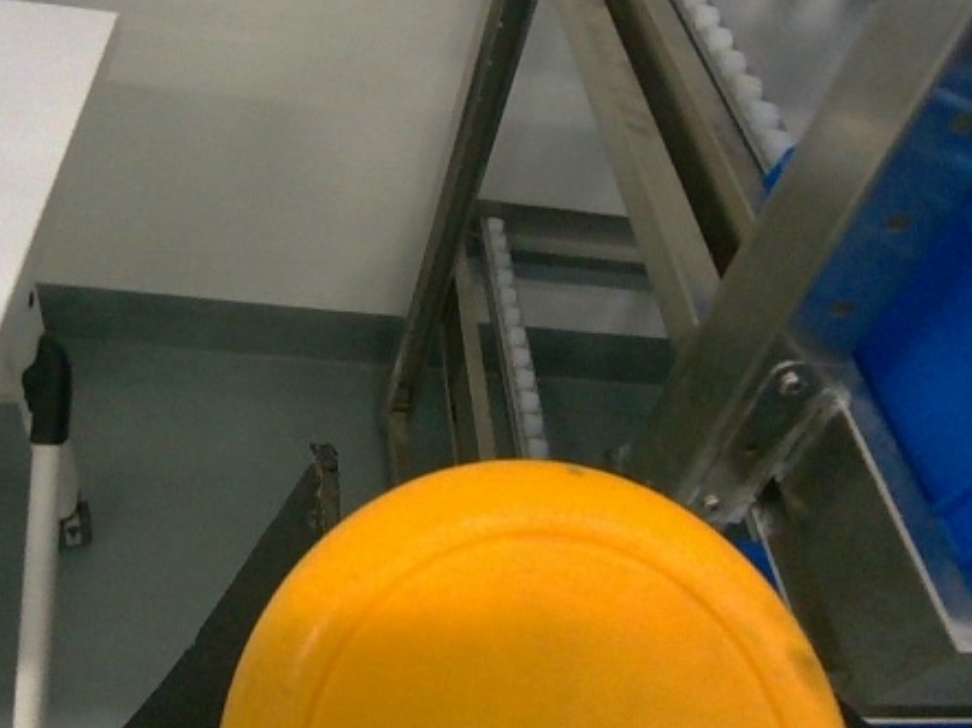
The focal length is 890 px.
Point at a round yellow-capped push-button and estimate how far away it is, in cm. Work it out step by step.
Position in the image: (532, 639)
Edge pixels: (253, 631), (801, 631)
Apparent size = 801 - 253 = 548 px
Actual size ~ 4.1 cm
Distance = focal length * actual size / apparent size = 890 * 4.1 / 548 = 6.7 cm
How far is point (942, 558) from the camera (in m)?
0.396
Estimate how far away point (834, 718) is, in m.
0.063
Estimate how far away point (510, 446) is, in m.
1.095
